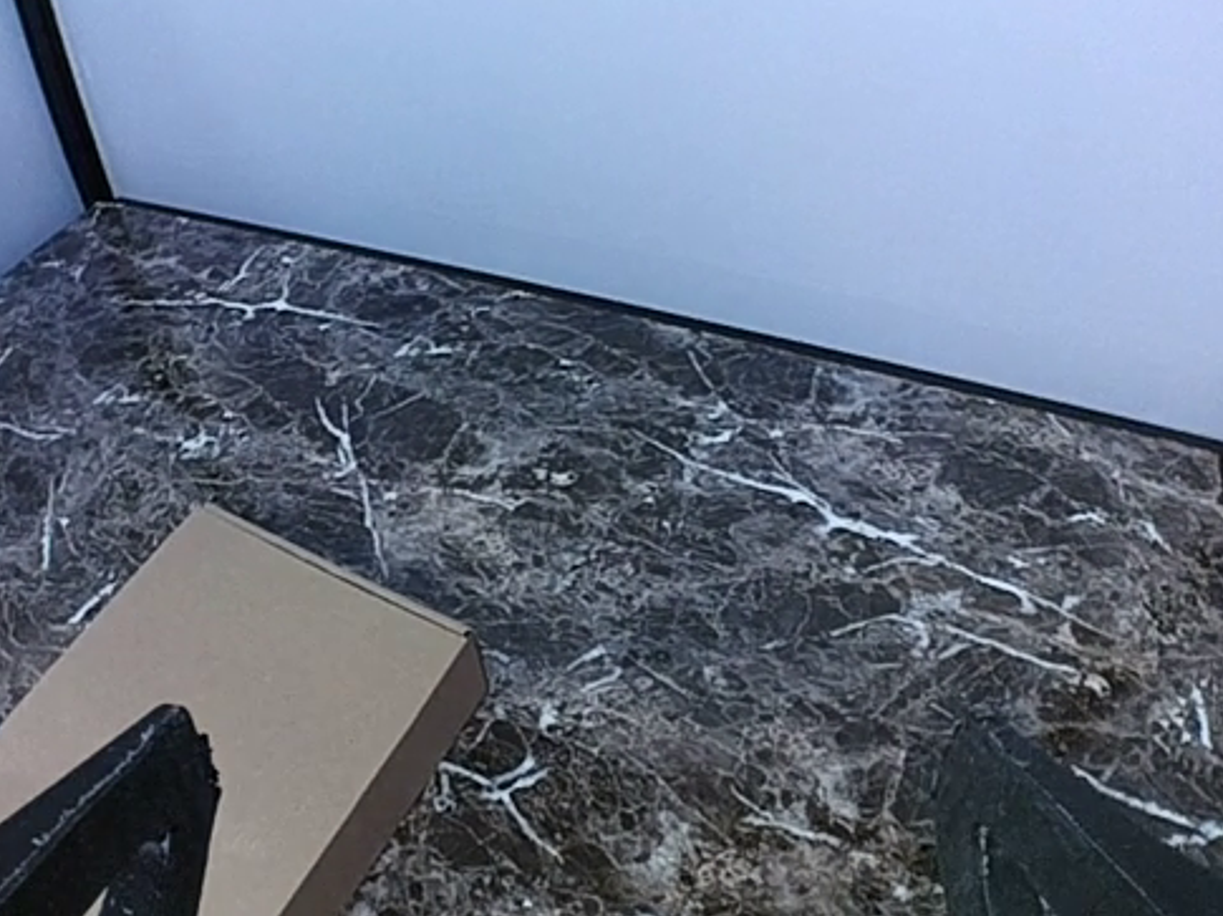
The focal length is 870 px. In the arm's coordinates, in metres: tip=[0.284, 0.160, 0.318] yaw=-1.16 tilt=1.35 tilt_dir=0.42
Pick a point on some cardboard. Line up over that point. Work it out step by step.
Cardboard: at (331, 690)
Where the gripper would land: below the picture
Offset right in the picture ≈ -0.122 m
Offset up in the picture ≈ 0.141 m
Picture right, in the arm's axes = (cos(yaw), sin(yaw)) = (cos(-1.16), sin(-1.16)) = (0.399, -0.917)
Picture up, in the arm's axes = (-sin(yaw), cos(yaw)) = (0.917, 0.399)
Move = offset right × picture right + offset up × picture up = -0.122 × (0.399, -0.917) + 0.141 × (0.917, 0.399) = (0.081, 0.168) m
New position = tip + move = (0.284, 0.160) + (0.081, 0.168) = (0.365, 0.328) m
Length of the move = √(0.081² + 0.168²) = 0.187 m
Already lined up (within 0.02 m)? 0.187 ≥ 0.02, so no
